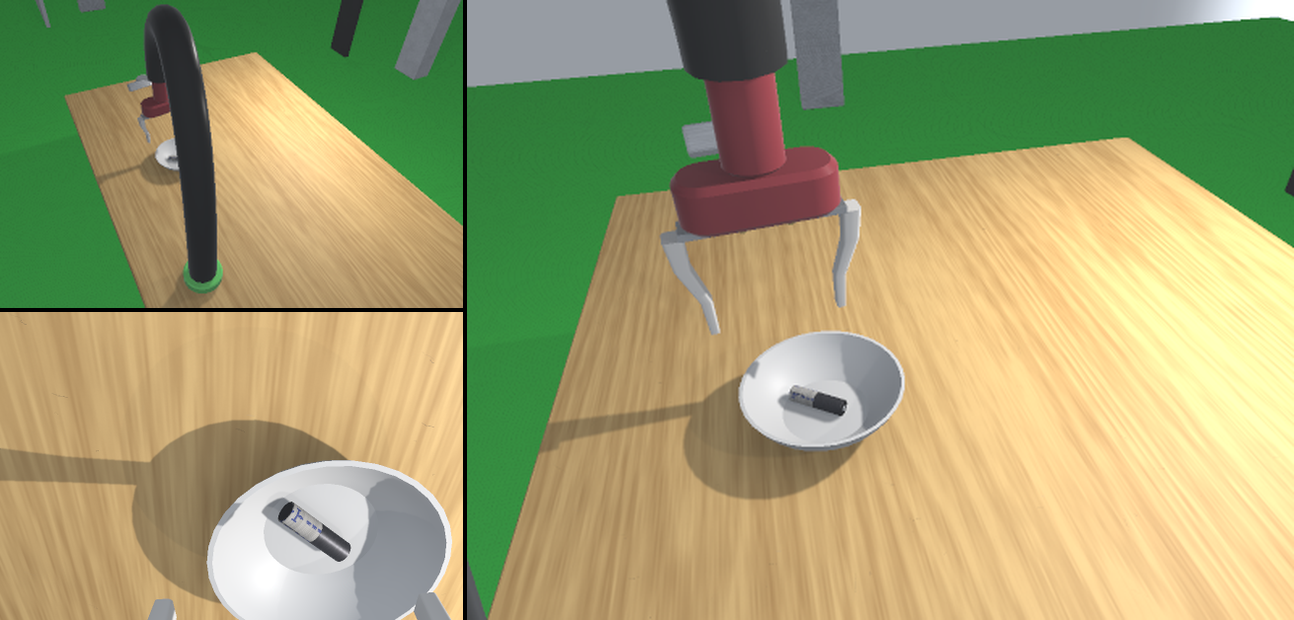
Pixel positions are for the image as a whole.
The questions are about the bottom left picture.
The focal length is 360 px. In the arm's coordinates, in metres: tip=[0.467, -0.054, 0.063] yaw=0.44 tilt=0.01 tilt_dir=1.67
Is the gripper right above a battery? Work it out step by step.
Battery: pixel (314, 531)
Spot straight below the gripper: (284, 493)
Offset right in the picture: about 0.017 m
Offset up in the picture: about -0.019 m
Picture right, in the arm's axes = (cos(yaw), sin(yaw)) = (cos(0.44), sin(0.44)) = (0.905, 0.426)
Picture up, in the arm's axes = (-sin(yaw), cos(yaw)) = (-0.426, 0.905)
Move = offset right * picture right + offset up * picture up = 0.017 * (0.905, 0.426) + (-0.019) * (-0.426, 0.905) = (0.023, -0.010) m
Target = tip + move = (0.467, -0.054) + (0.023, -0.010) = (0.490, -0.064) m
Distance to move = sqrt(0.023^2 + (-0.010)^2) = 0.025 m
Lined up (within 0.02 m)? 0.025 >= 0.02, so no
